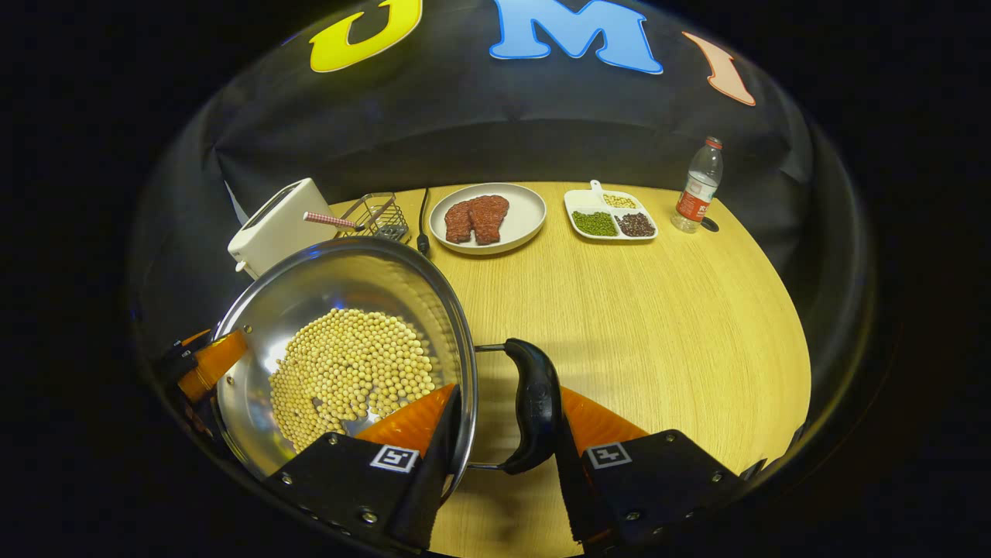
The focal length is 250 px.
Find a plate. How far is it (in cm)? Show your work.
Location: (521, 225)
Edges: (429, 223), (545, 213)
Size in the image = sqrt((545 - 429)**2 + (223 - 213)**2) = 116 px
True size ~ 20.7 cm
Distance = focal length * true size / size in the image = 250 * 20.7 / 116 = 44.6 cm
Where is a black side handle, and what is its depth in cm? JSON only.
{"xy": [538, 392], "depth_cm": 10.3}
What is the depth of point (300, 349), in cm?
18.5
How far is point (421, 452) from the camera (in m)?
0.067
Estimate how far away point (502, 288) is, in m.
0.341
